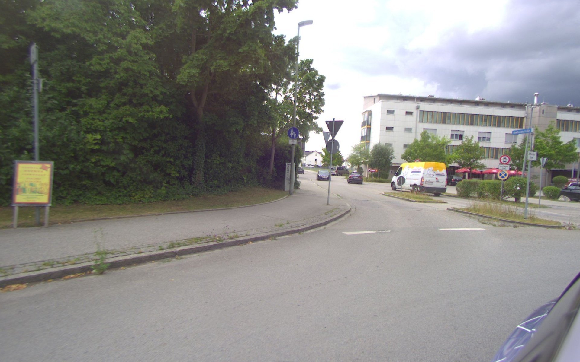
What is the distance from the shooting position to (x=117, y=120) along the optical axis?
335 inches

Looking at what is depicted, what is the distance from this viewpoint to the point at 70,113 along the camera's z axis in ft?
28.0

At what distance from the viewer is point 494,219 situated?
409 inches

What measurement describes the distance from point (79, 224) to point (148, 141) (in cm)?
355

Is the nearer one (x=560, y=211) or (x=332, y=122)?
(x=332, y=122)

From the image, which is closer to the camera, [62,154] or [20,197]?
[20,197]

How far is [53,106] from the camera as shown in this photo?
786cm

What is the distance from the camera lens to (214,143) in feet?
37.5

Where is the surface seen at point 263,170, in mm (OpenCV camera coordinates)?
(-1275, -385, 17296)

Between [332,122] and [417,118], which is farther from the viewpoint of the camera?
[417,118]

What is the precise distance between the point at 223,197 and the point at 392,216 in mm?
6038

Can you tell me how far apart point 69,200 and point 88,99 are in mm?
2651

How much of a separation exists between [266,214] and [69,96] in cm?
656

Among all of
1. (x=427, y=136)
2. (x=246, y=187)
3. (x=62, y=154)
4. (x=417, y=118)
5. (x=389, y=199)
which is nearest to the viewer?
(x=62, y=154)

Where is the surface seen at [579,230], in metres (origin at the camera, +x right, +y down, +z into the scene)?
(8.42, 1.48, 8.61)

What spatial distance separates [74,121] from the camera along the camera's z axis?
8349mm

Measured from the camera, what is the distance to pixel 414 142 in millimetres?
52343

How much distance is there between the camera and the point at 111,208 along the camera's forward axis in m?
7.70

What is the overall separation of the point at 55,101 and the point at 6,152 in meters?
1.48

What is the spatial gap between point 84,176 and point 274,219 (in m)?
5.23

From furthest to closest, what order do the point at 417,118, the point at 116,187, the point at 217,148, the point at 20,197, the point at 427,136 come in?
1. the point at 417,118
2. the point at 427,136
3. the point at 217,148
4. the point at 116,187
5. the point at 20,197

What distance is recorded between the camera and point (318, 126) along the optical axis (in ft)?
53.3

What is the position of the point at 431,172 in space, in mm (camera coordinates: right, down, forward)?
(10639, -346, 21976)
